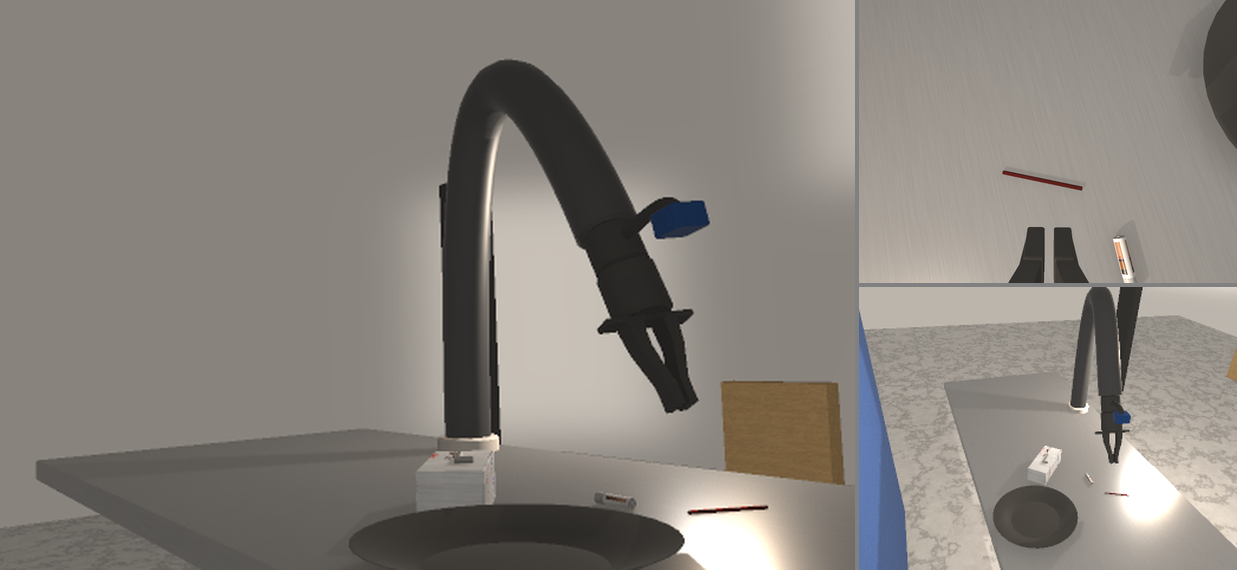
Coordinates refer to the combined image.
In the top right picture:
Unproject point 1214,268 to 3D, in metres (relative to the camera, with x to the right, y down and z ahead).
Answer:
(0.138, 0.106, 0.220)

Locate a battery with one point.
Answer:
(1124, 260)

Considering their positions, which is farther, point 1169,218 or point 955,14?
point 955,14

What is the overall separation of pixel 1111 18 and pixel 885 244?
1.011 ft

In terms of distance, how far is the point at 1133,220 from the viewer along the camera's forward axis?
0.760ft

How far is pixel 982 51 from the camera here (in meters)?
0.273

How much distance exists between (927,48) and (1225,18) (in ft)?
0.943

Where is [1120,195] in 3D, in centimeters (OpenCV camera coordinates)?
(6.4, 4.8, 23.6)

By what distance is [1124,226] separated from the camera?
231mm

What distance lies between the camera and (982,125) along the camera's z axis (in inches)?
10.18

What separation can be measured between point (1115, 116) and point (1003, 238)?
152 mm

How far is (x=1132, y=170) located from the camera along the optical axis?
239 millimetres

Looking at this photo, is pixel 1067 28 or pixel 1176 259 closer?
pixel 1176 259

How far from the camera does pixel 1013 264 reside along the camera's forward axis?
0.767 ft

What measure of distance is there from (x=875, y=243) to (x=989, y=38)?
227mm

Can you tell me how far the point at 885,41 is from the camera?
28.4 cm

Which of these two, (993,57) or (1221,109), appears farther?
(993,57)

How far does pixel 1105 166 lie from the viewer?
0.242 meters
